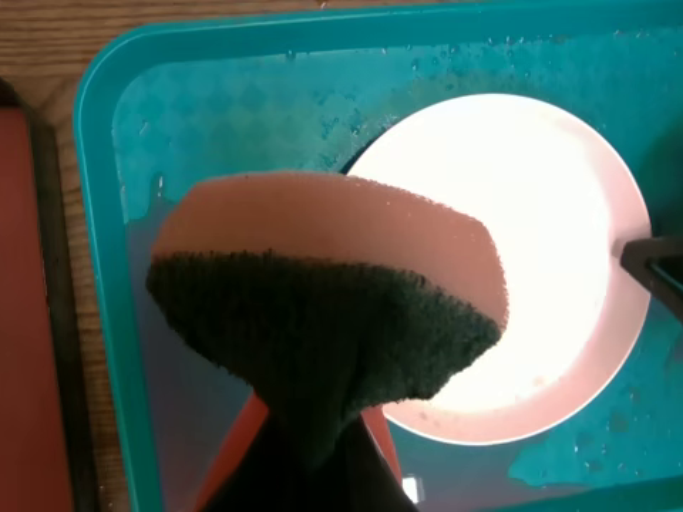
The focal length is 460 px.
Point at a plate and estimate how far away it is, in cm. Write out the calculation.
Location: (495, 154)
Endpoints: (483, 93), (534, 434)
Span in the image = sqrt((534 - 483)^2 + (434 - 93)^2) = 345 px
True span ≈ 19.2 cm
Distance = focal length * true span / span in the image = 460 * 19.2 / 345 = 25.6 cm
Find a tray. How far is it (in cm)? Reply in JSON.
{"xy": [226, 97], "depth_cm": 24.3}
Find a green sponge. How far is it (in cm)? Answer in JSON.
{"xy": [346, 339], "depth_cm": 6.4}
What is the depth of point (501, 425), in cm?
26.4
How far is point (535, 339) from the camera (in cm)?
26.7
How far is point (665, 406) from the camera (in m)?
0.282
